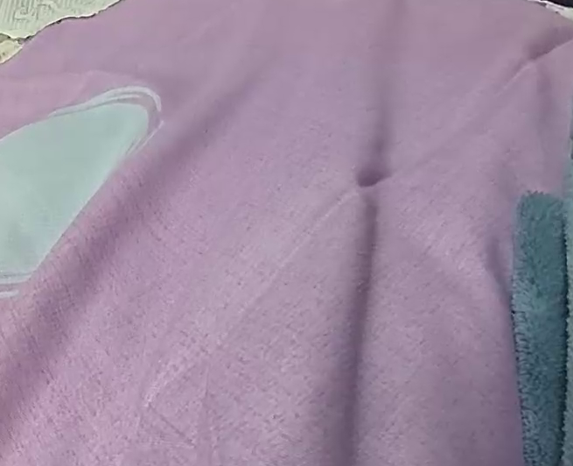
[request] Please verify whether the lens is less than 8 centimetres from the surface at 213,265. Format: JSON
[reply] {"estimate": false}
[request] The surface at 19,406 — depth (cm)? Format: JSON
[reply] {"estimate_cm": 14.1}
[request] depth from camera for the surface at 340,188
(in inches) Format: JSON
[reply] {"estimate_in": 7.5}
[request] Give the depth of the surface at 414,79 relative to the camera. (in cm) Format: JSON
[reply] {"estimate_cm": 26.7}
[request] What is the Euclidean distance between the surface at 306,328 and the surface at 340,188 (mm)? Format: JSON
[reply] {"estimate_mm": 63}
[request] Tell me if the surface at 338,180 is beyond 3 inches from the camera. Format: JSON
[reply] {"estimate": true}
